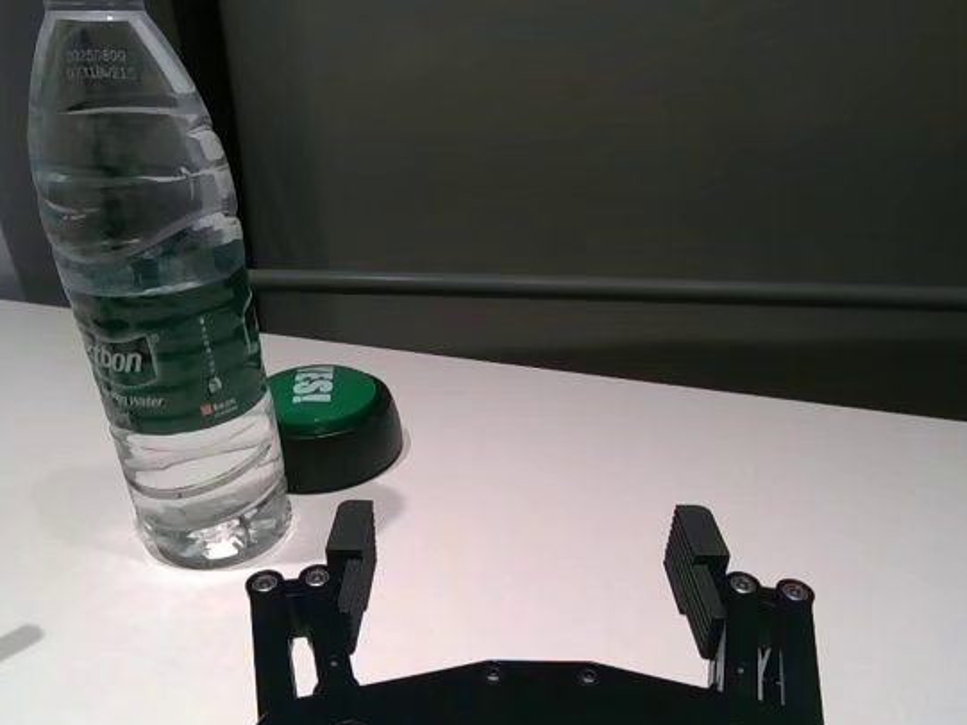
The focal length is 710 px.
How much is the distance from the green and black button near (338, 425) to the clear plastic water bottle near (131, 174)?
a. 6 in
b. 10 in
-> a. 6 in
